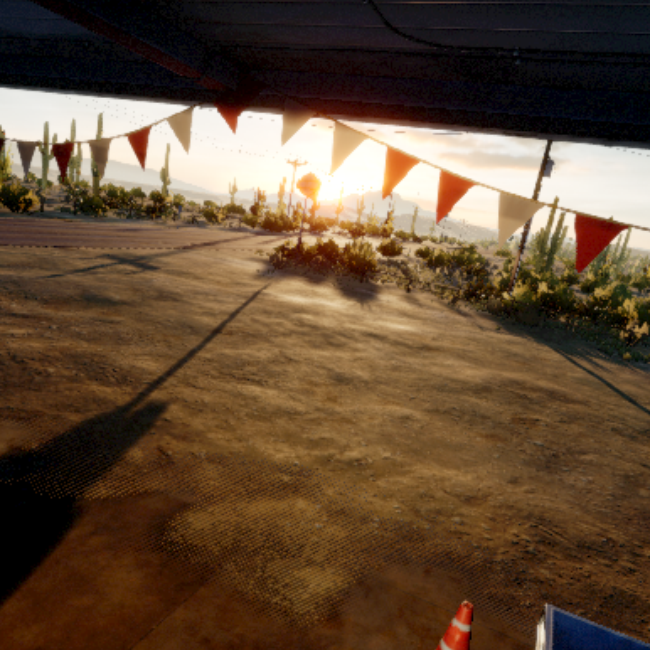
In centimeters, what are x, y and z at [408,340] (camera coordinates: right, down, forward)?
(241, 54, 1588)

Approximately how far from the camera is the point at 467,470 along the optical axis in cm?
798

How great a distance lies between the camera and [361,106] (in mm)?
4390

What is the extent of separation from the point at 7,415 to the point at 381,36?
6547 mm

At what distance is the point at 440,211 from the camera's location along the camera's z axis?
4170 millimetres

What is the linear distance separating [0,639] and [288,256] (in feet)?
88.7

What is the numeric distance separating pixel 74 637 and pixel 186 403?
4907 millimetres

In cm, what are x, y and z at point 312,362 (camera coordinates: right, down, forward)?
(-31, 89, 1202)

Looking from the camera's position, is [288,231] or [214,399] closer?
[214,399]

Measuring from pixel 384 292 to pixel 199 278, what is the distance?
9.91 m

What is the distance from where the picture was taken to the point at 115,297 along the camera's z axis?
14426 mm

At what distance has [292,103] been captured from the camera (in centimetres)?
460

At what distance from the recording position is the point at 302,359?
12113mm

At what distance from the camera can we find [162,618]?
4.03 metres

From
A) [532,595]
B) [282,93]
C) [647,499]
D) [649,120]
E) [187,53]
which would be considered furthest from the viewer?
[647,499]

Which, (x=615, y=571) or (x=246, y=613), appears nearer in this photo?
(x=246, y=613)

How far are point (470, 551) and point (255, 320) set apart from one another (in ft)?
33.3

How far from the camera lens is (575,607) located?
16.9 feet

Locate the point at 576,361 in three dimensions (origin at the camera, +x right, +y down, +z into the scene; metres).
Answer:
(8.25, 1.28, 18.02)

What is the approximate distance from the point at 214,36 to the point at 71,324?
29.9 ft

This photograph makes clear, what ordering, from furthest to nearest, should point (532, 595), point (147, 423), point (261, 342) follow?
point (261, 342)
point (147, 423)
point (532, 595)

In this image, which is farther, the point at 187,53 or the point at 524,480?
the point at 524,480

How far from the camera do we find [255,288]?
1965cm
